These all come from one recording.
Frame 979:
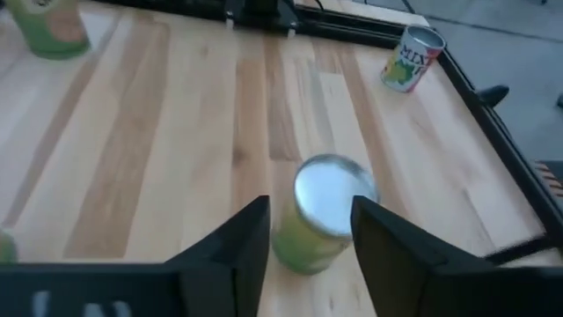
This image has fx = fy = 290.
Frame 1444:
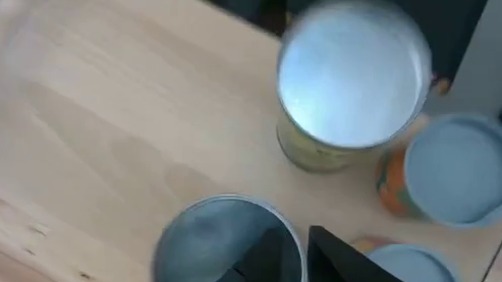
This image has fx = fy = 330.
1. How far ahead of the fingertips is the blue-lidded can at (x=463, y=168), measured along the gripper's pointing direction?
80 mm.
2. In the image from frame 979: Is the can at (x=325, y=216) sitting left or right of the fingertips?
Right.
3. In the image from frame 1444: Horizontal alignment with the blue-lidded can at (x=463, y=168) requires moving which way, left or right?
Right.
